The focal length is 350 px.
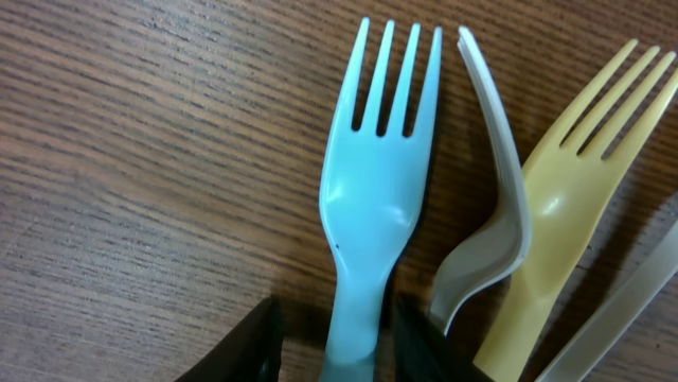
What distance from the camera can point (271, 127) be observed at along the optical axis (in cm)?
8.6

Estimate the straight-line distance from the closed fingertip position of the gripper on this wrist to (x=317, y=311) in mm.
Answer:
6

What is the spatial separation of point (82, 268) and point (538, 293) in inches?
4.78

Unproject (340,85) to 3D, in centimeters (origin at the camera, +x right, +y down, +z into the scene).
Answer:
(0.0, -2.6, 8.3)

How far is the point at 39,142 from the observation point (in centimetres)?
8.6

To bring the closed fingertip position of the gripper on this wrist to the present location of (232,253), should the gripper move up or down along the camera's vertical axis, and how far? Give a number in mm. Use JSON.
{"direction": "up", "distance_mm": 17}

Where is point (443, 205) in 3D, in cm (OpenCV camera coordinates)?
(2.7, 0.3, 9.0)

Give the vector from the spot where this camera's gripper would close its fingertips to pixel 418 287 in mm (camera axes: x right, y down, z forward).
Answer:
(23, -7, 1)

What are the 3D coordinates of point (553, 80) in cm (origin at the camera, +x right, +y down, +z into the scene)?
(5.2, -2.7, 8.3)

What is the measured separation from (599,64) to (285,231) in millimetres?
88

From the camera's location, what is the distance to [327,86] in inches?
3.29

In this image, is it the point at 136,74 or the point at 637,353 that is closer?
the point at 136,74

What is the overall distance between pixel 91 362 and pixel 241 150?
0.08 metres

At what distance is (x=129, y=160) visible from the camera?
0.09 metres

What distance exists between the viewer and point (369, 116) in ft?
0.26

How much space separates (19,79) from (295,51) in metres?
0.07

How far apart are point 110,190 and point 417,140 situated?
0.08 metres

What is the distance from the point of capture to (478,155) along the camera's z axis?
0.09 meters

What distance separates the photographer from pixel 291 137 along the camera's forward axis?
0.283 feet

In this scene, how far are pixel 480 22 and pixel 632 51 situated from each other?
3.8cm

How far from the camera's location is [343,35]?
3.17 inches

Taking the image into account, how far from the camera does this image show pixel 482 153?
87 mm

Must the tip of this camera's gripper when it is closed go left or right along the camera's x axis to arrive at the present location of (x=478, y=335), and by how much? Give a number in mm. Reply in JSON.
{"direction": "right", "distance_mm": 41}
